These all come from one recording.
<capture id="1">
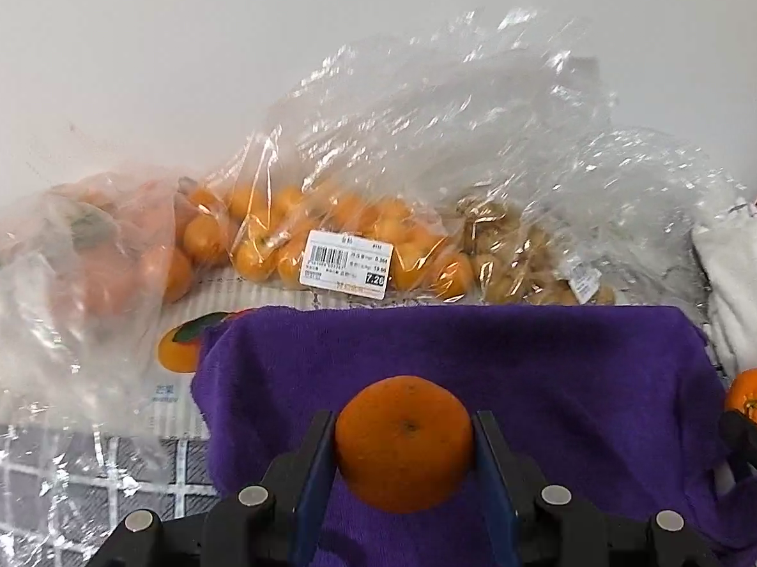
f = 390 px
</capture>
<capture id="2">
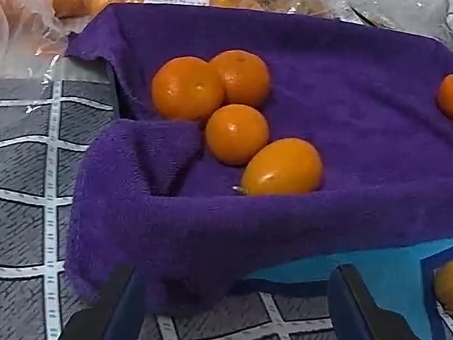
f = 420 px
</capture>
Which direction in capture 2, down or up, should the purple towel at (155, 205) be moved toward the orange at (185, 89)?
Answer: up
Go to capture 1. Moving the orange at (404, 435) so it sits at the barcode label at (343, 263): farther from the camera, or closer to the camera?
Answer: farther
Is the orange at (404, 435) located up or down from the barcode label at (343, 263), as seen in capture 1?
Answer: down
